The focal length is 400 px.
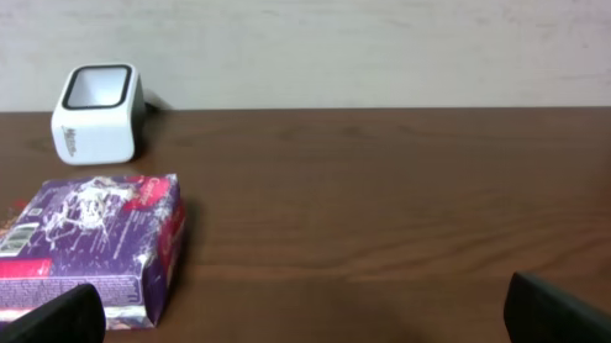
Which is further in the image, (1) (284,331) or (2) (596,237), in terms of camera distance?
(2) (596,237)

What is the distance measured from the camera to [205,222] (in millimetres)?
379

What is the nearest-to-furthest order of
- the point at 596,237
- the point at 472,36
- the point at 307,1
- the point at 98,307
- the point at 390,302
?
the point at 98,307
the point at 390,302
the point at 596,237
the point at 307,1
the point at 472,36

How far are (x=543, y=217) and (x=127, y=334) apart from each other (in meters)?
0.377

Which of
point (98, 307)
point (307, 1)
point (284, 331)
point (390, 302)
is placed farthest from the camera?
point (307, 1)

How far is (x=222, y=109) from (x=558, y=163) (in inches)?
17.95

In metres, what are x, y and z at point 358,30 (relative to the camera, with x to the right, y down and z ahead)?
(0.074, -0.199, 0.563)

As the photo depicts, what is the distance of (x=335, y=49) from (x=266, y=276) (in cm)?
37.1

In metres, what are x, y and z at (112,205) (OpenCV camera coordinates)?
(-0.144, 0.025, 0.295)

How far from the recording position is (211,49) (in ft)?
1.859

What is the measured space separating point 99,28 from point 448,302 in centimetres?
54.7

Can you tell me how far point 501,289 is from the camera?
12.28 inches

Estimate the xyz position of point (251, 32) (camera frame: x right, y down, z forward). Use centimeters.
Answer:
(-7.6, -19.4, 55.7)

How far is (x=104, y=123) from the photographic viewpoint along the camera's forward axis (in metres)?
0.438

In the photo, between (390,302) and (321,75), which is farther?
(321,75)

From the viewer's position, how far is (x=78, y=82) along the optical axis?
47.7 cm

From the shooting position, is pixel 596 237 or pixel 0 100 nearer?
pixel 596 237

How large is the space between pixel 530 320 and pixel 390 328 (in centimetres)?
20.7

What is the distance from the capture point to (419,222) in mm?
381

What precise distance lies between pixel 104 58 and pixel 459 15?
506 millimetres

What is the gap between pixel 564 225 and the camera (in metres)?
0.380

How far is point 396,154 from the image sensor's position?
0.493 meters

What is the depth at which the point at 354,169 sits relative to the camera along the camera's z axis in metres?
0.463
